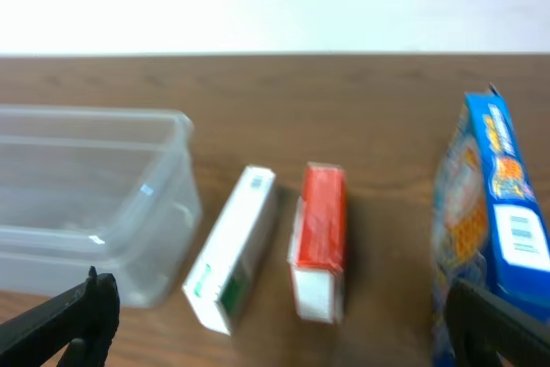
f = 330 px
The container at pixel (x=78, y=197) reaches the white box at pixel (x=217, y=285) after moving, by the camera's directions, 0.18 m right, 0.05 m down and 0.14 m back.
The container at pixel (x=78, y=197), compared to the blue box at pixel (x=493, y=251), appears on the left side in the image.
the blue box at pixel (x=493, y=251) is the destination; in depth from the camera, the container at pixel (x=78, y=197) goes closer
